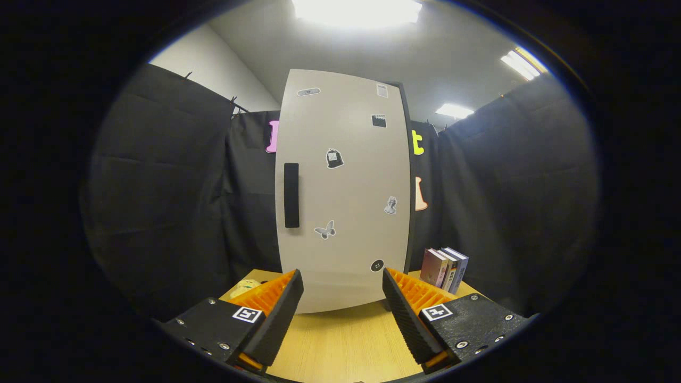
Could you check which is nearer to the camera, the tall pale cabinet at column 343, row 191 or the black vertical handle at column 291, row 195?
The nearer one is the black vertical handle.

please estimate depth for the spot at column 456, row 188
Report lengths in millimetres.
That's 1259 mm.

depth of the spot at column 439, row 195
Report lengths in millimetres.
I'd say 1411 mm.

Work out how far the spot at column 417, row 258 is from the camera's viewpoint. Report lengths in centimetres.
Maybe 124.5 cm.

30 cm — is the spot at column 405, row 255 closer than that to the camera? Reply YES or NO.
NO

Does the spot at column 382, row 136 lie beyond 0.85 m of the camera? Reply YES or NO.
NO

